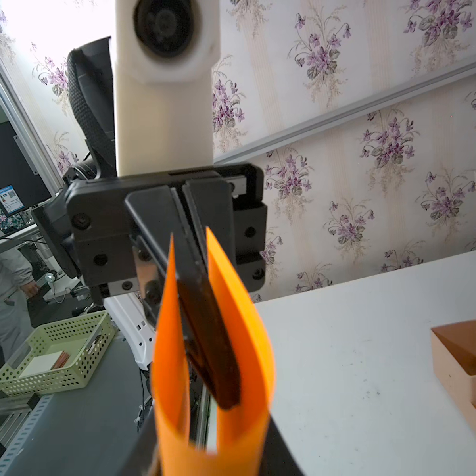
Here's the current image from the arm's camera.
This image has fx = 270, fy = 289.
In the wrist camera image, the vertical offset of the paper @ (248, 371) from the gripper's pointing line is 1.0in up.
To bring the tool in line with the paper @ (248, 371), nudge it right.
